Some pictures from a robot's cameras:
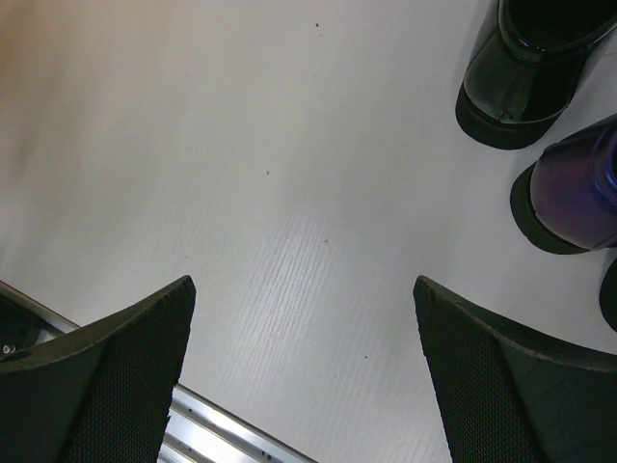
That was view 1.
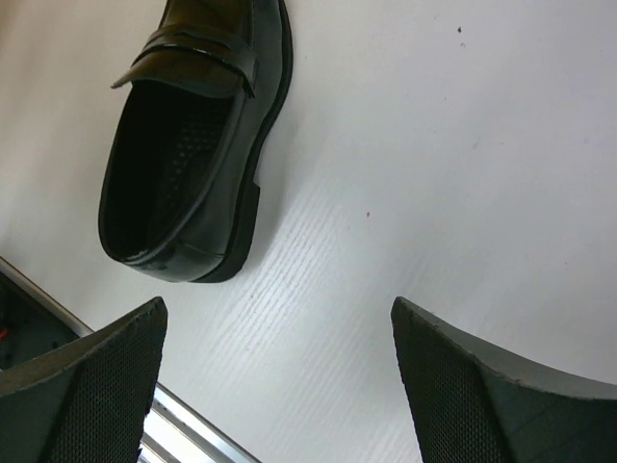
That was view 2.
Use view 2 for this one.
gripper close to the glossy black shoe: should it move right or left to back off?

right

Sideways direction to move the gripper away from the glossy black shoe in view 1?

left

